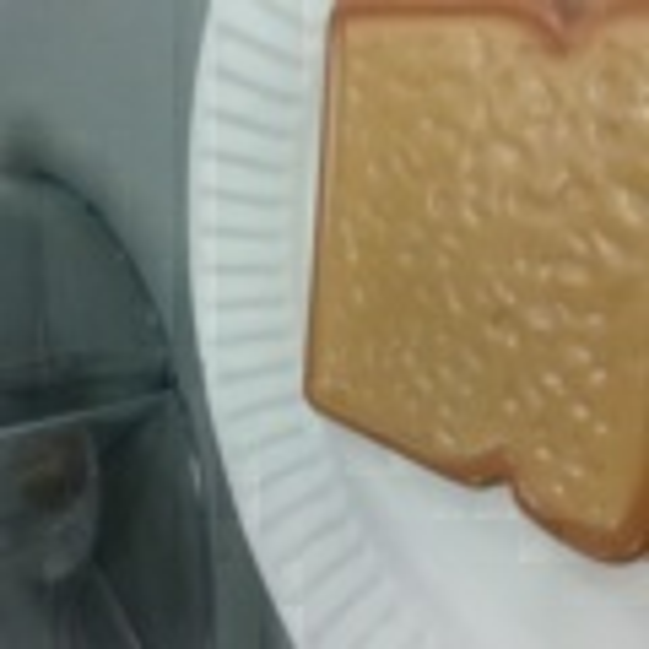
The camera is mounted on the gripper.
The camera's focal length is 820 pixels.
The white paper plate at pixel (256, 338) is at a depth of 19.5cm.
The distance between the lens and pixel (127, 289) is 26.4cm.
In this photo, of pixel (592, 305) and pixel (51, 419), the one closer to the camera is pixel (592, 305).
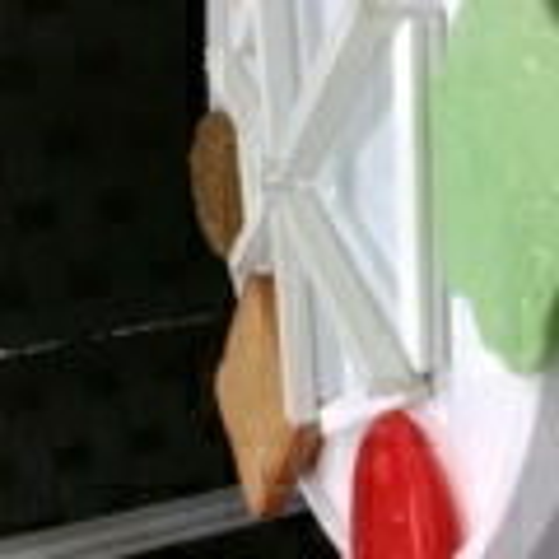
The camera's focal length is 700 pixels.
The red tomato at pixel (402, 491) is at a depth of 18.9cm.
The distance between the lens and pixel (542, 519) is 14.3cm.
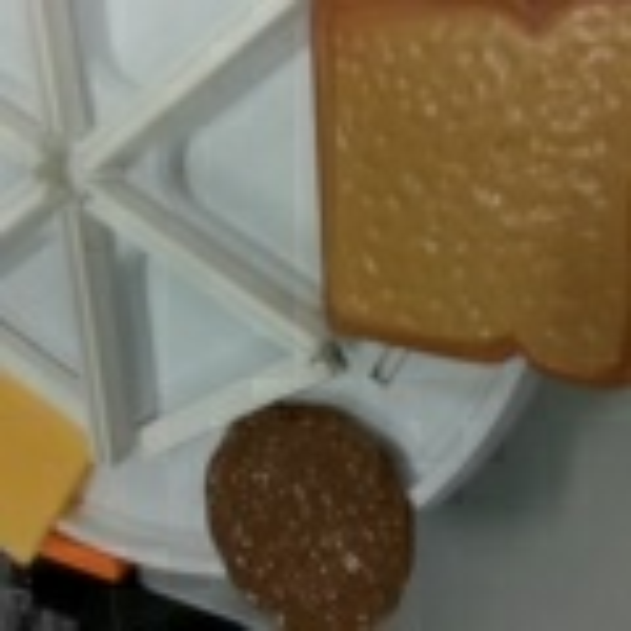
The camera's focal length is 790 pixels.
The patty at pixel (312, 512) is at a depth of 23.6cm.
The distance between the lens and the bread slice at pixel (481, 176) is 17.0cm.
